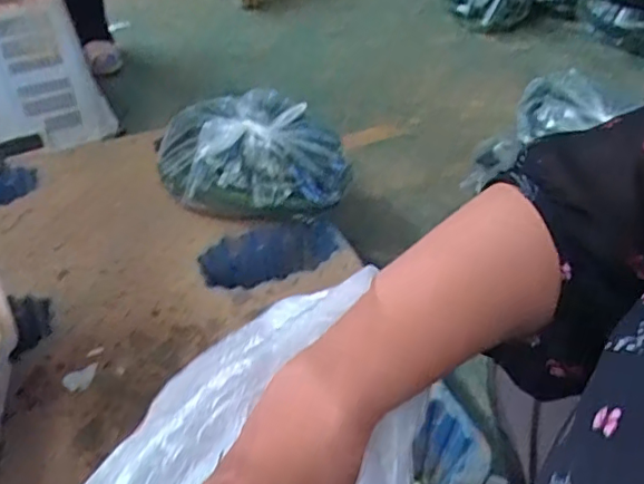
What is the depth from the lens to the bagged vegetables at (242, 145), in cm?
110.7
